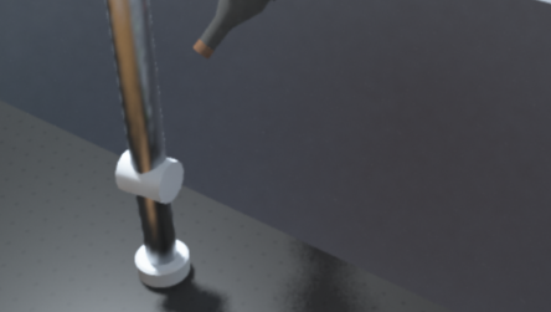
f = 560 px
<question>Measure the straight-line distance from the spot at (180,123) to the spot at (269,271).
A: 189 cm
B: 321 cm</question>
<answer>A</answer>
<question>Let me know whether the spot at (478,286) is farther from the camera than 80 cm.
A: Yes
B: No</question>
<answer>A</answer>
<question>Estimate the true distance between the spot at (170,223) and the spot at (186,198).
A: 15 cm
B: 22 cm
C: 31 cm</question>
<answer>B</answer>
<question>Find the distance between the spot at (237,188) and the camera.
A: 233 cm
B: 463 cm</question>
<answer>A</answer>
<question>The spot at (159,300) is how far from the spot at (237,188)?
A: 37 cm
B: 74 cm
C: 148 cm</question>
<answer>C</answer>
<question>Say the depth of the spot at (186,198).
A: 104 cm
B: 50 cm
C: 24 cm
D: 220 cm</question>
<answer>A</answer>
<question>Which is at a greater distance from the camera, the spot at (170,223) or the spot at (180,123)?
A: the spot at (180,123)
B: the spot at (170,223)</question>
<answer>A</answer>
